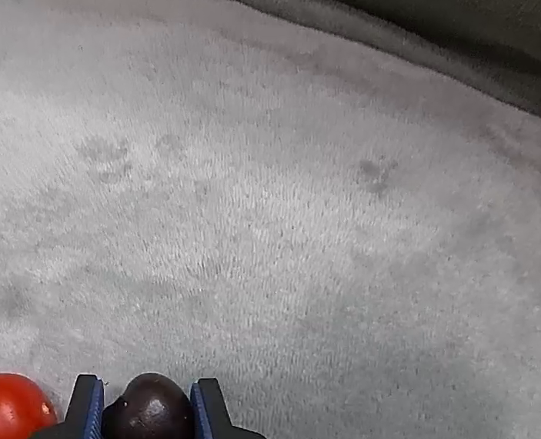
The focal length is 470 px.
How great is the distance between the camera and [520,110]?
17.5 cm

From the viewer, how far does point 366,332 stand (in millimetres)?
137

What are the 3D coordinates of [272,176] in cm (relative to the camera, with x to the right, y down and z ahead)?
(0.1, -1.4, 16.0)

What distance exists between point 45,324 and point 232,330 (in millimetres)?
61

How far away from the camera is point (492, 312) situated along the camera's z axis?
5.46 inches

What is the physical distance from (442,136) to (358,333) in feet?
0.266

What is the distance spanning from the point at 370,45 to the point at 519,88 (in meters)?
0.067

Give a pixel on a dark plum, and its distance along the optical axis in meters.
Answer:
(148, 417), 0.108 meters

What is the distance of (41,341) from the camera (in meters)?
0.134

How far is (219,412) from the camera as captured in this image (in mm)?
101

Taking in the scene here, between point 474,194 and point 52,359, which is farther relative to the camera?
point 474,194

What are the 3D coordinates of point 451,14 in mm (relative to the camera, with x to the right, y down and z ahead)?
(75, -79, 164)

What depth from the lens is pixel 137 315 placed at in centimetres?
13.9

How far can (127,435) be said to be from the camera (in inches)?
4.19

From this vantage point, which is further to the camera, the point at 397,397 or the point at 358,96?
the point at 358,96

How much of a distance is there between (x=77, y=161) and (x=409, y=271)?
0.122m

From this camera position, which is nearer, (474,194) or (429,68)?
(474,194)

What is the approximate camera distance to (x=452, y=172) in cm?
16.1
